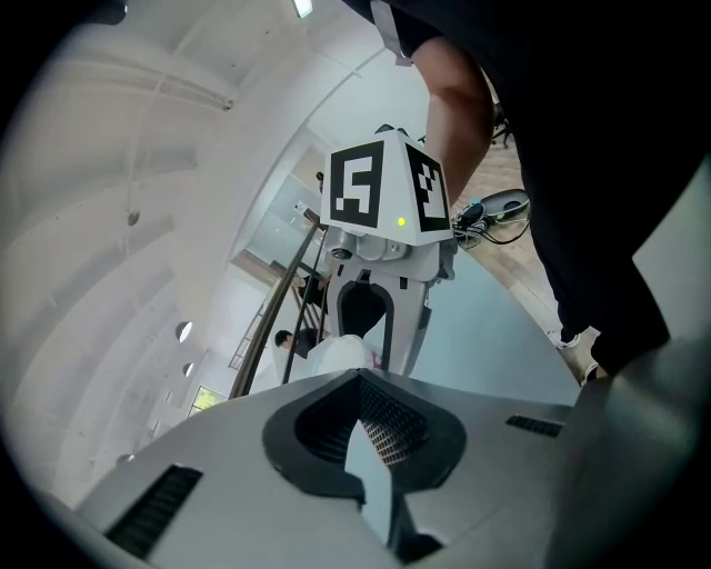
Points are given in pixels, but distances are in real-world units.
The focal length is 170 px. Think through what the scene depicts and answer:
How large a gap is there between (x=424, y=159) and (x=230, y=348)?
674.5 cm

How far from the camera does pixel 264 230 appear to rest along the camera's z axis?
441.4 centimetres

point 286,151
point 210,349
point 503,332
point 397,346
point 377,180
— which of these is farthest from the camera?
point 210,349

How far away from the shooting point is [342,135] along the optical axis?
8.630 feet

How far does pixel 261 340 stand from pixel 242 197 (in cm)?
307.9

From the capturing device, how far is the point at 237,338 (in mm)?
4642

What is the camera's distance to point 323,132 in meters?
2.585

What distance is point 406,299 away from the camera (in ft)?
0.388

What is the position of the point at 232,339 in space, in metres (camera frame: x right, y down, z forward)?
(-3.984, 1.781, 4.621)

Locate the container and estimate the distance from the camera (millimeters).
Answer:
(340, 353), 129 millimeters

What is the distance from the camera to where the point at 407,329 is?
0.118m

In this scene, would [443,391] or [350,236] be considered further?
[350,236]

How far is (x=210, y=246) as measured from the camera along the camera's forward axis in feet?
9.626

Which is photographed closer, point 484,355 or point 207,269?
point 484,355

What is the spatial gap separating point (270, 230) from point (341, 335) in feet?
17.057

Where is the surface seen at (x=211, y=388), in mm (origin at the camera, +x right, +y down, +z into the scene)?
(-4972, 3594, 4191)

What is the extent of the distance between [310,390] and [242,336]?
6.010 metres

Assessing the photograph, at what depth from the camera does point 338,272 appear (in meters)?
0.175
